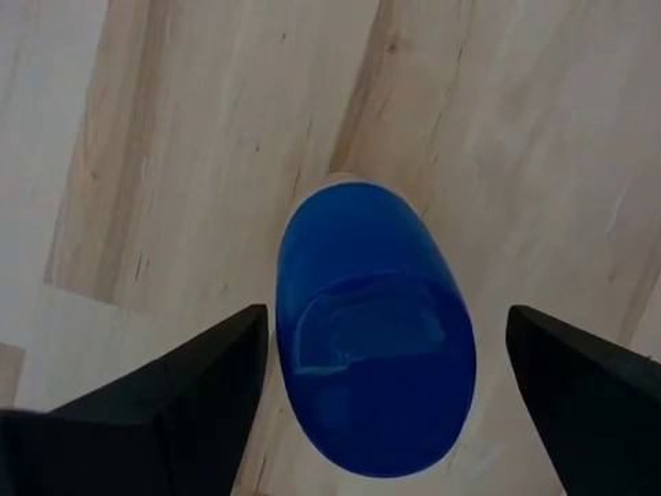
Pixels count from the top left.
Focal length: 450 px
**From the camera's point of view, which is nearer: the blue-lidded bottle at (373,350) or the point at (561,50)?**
the blue-lidded bottle at (373,350)

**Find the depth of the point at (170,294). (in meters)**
0.179 m

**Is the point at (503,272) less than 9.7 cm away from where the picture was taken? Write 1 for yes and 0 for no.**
0

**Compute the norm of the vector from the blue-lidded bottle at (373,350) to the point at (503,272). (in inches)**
4.3 in

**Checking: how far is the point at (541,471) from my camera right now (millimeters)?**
184 mm

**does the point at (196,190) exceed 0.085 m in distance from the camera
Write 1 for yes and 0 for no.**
1

